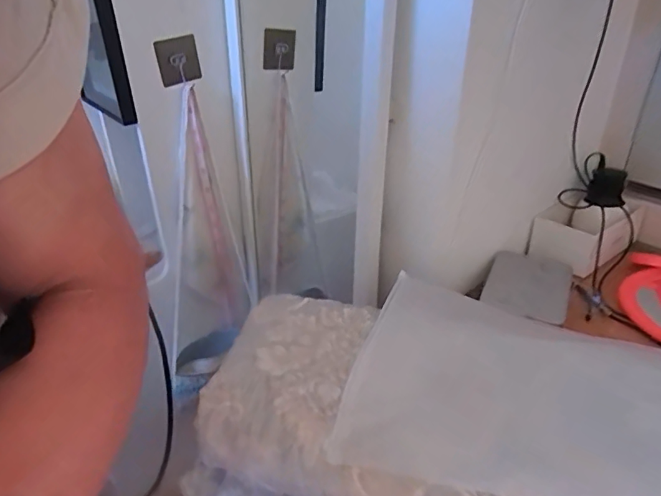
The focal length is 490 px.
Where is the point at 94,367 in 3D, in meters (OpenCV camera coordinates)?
(-0.120, 0.060, 0.250)

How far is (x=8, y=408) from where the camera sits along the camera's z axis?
234mm

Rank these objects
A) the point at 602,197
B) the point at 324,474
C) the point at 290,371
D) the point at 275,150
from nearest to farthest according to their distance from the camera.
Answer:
the point at 324,474
the point at 290,371
the point at 602,197
the point at 275,150

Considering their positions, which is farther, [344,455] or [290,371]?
[290,371]

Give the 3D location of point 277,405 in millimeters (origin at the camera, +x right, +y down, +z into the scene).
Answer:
(-44, 131, 411)

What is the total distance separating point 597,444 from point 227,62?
706mm

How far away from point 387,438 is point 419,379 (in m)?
0.073

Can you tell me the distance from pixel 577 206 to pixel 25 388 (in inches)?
30.53

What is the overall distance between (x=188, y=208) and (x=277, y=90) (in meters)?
0.246

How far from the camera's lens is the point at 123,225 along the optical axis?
0.301 metres

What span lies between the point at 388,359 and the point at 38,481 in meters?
0.302

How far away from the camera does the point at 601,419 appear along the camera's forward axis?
380 millimetres

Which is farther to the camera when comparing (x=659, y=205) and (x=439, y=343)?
(x=659, y=205)

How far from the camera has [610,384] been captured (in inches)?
16.33

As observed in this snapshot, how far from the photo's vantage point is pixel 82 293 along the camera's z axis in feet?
0.849

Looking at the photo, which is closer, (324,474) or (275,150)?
(324,474)

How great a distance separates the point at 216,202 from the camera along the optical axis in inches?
33.21

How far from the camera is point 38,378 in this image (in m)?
0.241

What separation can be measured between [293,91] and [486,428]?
646 millimetres

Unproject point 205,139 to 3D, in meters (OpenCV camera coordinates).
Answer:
(-0.200, -0.173, 0.788)

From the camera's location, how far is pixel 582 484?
0.325 m

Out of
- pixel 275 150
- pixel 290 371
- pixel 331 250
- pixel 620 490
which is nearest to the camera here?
pixel 620 490

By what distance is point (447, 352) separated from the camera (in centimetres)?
46.7
